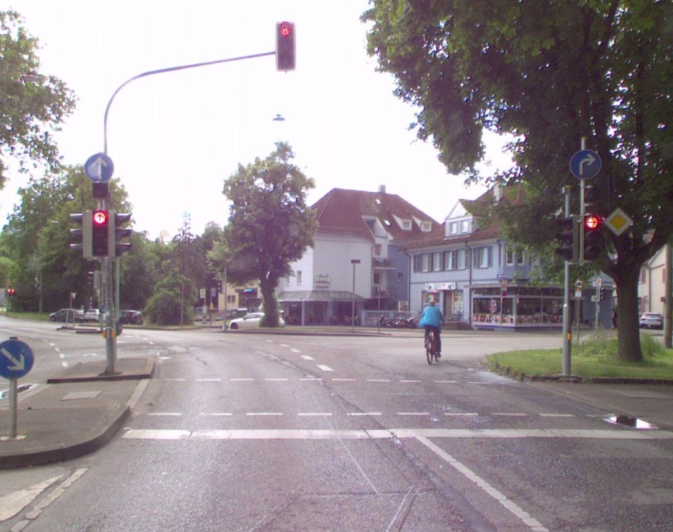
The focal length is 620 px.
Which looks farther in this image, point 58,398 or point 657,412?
point 58,398

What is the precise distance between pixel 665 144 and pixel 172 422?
423 inches

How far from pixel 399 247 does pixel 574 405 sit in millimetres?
55028

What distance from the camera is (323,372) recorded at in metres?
13.8

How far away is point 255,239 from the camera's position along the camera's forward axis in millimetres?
41446

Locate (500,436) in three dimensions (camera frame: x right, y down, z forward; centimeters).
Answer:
(188, 197, 720)

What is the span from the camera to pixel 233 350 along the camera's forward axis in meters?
20.8

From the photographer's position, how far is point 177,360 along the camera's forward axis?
1708 centimetres

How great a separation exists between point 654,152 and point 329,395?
8419mm

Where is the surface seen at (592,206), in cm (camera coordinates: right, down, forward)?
(670, -152, 1685)

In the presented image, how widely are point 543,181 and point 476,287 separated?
110 ft

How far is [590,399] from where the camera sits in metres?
10.4

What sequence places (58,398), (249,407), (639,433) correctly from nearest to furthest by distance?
(639,433), (249,407), (58,398)

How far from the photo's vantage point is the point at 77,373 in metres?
12.8

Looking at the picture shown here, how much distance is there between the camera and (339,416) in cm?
840

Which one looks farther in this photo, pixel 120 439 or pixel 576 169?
pixel 576 169

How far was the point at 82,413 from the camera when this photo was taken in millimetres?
7631

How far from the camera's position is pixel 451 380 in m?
12.9

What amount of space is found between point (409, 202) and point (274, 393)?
61.5m

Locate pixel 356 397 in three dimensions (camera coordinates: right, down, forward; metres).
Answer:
(0.30, 2.17, 10.25)

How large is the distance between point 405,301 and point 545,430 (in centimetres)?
4882

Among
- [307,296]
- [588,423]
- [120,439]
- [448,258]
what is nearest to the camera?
[120,439]

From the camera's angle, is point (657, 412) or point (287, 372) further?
point (287, 372)
